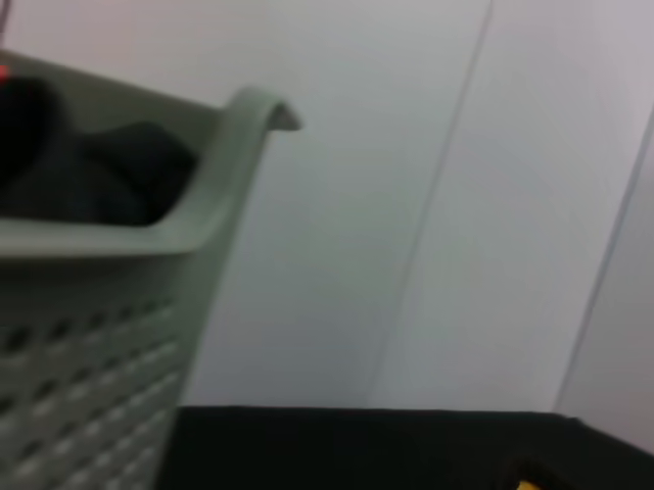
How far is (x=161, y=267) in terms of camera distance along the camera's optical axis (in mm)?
139

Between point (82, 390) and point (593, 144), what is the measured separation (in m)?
0.755

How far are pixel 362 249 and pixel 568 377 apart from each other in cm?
45.0

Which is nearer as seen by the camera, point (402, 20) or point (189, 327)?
point (189, 327)

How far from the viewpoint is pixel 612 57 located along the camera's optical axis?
0.735 metres

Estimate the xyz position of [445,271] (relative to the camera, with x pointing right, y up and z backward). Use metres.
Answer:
(0.135, -0.025, -0.673)

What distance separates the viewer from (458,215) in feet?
2.134

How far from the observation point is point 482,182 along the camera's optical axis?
2.148 feet

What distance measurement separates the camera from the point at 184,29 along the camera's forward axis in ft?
1.411

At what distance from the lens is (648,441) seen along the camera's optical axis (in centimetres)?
79.3

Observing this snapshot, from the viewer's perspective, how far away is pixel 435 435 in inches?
27.14

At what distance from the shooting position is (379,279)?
0.626 metres

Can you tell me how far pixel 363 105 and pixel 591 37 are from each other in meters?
0.330

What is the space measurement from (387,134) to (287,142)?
102 millimetres

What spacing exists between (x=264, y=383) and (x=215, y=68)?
0.296 m

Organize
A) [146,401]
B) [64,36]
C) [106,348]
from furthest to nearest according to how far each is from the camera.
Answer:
[64,36]
[146,401]
[106,348]

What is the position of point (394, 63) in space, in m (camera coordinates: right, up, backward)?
(0.065, 0.160, -0.541)

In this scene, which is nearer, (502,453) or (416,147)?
(416,147)

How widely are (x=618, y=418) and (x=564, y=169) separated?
1.124 feet

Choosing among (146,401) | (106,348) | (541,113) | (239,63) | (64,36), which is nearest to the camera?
(106,348)

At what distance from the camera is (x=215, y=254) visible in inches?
6.78

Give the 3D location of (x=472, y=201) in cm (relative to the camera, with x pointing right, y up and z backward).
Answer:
(16.0, 4.9, -65.5)

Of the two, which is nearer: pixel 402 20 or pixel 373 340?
pixel 402 20
